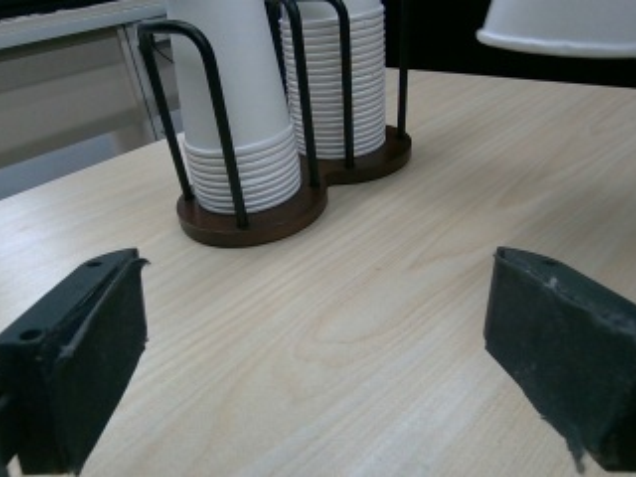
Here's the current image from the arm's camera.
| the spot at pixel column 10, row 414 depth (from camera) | 5.8 cm |
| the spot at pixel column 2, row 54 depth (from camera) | 115.5 cm |
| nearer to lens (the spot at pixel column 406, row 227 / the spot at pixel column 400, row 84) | the spot at pixel column 406, row 227 |
